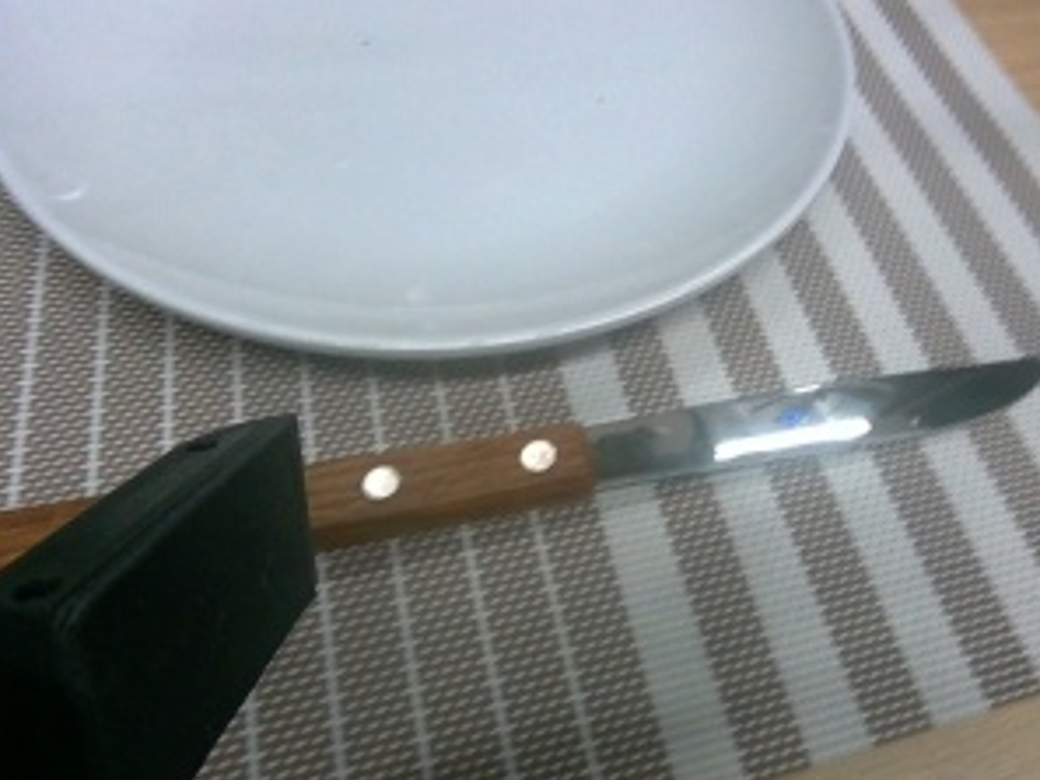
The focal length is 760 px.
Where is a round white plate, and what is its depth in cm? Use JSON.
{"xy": [365, 176], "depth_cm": 17.3}
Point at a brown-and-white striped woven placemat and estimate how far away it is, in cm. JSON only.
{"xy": [562, 669], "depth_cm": 12.7}
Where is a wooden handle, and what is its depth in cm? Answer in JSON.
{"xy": [404, 491], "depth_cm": 12.8}
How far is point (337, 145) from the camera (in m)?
0.177
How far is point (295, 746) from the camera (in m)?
0.118
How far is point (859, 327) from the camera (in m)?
0.169
